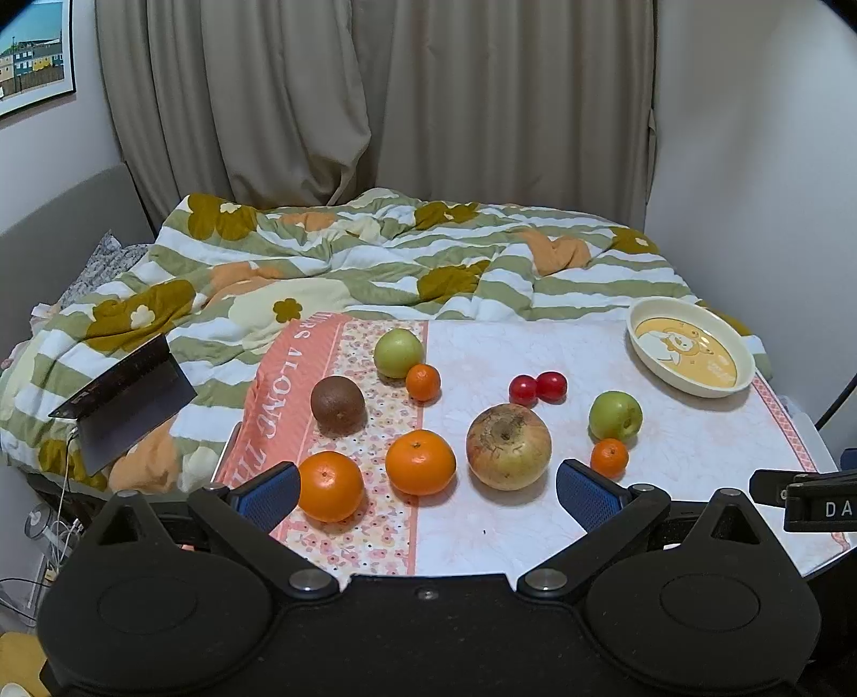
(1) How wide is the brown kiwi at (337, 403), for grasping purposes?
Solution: around 0.051 meters
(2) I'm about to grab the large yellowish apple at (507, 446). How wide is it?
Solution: around 0.069 meters
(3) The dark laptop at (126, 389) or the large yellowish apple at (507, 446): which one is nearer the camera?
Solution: the large yellowish apple
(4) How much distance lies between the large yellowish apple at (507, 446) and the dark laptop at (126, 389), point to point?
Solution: around 0.829 meters
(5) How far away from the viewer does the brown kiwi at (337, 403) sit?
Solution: around 0.365 meters
